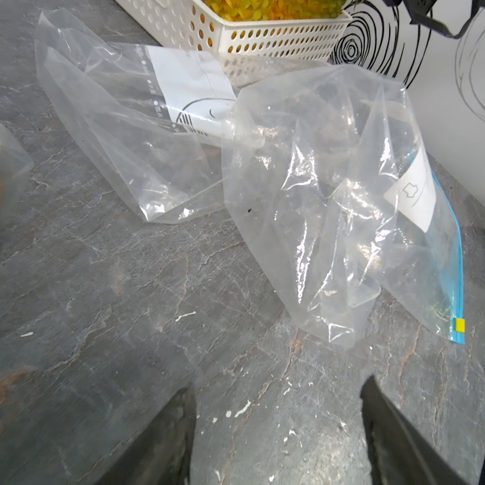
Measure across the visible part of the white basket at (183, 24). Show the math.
True size ~ 34.2 cm
Edges: (135, 20), (339, 37)
Size in pixels = sqrt((339 - 135)**2 + (37 - 20)**2) = 205 px
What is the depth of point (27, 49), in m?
0.276
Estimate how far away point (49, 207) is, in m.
0.205
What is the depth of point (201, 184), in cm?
23.8
